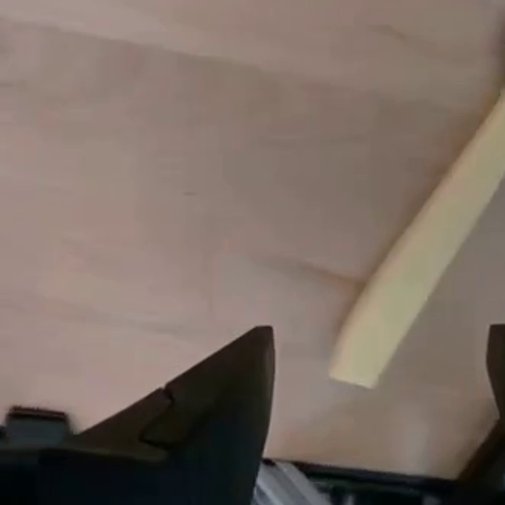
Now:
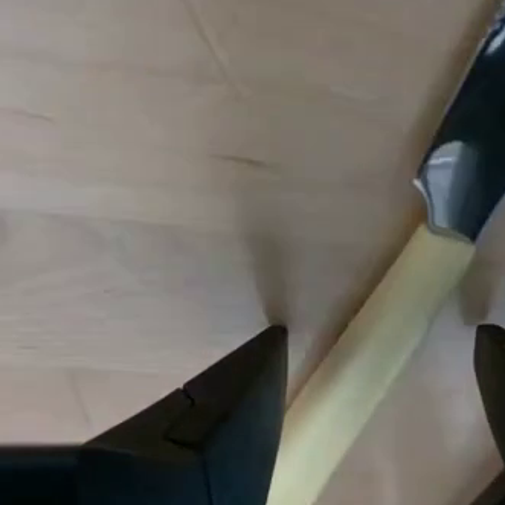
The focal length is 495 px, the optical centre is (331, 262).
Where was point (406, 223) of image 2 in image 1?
[490, 95]
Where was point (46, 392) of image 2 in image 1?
[164, 256]
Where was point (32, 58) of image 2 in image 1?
out of view
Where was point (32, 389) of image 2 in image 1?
[154, 252]
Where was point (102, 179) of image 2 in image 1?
[275, 35]
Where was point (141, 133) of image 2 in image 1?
out of view
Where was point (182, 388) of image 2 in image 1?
on the gripper
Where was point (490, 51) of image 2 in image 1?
out of view
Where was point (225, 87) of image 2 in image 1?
out of view
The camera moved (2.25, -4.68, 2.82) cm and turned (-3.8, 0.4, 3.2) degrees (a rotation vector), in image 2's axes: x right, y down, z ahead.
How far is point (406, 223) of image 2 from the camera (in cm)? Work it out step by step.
In image 1: (490, 95)
Lens distortion: small
Without the rotation = (490, 95) rotated by (3.8, -0.4, -3.2) degrees = (480, 49)
Shift in y = 49 - 223 = -174 px
Pixels from centre = 49 - 262 = -213 px
Depth = (focal length * move down - pixels from centre * move ahead) / shift = (495 * (-4.68) - (-213) * 2.82) / (-174) = (-2316.6 - (-600.66)) / (-174) = -1715.94 / (-174) = 9.9 cm
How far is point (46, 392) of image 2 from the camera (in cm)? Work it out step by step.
In image 1: (164, 256)
Lens distortion: small
Without the rotation = (164, 256) rotated by (3.8, -0.4, -3.2) degrees = (159, 233)
Shift in y = 233 - 392 = -159 px
Pixels from centre = 233 - 262 = -29 px
Depth = (focal length * move down - pixels from centre * move ahead) / shift = (495 * (-4.68) - (-29) * 2.82) / (-159) = (-2316.6 - (-81.78)) / (-159) = -2234.82 / (-159) = 14.1 cm
